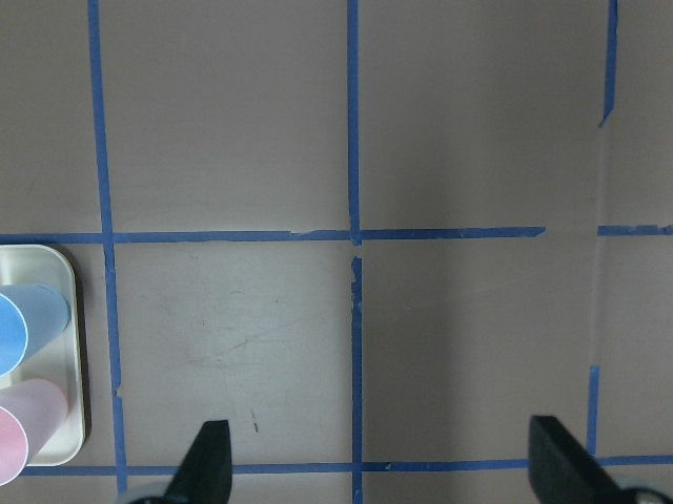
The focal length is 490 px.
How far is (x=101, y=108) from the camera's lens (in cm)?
44.7

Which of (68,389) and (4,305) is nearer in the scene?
(4,305)

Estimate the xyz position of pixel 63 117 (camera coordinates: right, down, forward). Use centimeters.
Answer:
(-25.7, -12.3, 44.7)

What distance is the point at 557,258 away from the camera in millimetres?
479

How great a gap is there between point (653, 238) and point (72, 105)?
56.2 cm

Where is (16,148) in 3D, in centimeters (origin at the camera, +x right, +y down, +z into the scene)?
(-30.3, -9.5, 45.1)

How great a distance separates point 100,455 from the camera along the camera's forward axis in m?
0.500

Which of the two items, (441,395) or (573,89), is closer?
(573,89)

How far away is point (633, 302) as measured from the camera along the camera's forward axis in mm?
487

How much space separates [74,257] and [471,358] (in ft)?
1.308

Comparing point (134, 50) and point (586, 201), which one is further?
point (586, 201)

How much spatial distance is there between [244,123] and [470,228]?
234 mm

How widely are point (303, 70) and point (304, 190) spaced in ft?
0.354

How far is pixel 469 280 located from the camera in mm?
480

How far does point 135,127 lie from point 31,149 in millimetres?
99

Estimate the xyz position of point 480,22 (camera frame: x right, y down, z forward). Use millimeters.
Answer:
(121, -206, 442)

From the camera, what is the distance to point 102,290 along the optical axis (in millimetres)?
473

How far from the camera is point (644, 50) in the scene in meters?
0.449

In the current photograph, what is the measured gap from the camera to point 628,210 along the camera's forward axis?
472 mm

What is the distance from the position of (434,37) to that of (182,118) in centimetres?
24.1

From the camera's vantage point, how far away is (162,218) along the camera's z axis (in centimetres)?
46.4
